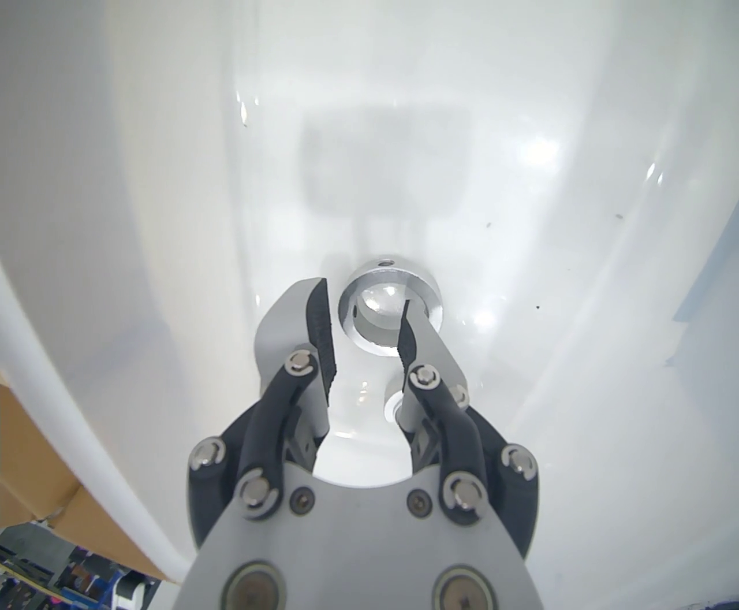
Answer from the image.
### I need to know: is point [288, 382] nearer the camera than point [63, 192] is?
Yes

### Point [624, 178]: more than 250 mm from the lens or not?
No

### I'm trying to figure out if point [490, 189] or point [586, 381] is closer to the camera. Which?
point [490, 189]

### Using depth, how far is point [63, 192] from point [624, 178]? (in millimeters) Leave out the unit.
235

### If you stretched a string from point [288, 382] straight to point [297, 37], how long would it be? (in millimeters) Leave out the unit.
125

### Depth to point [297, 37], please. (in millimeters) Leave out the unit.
98

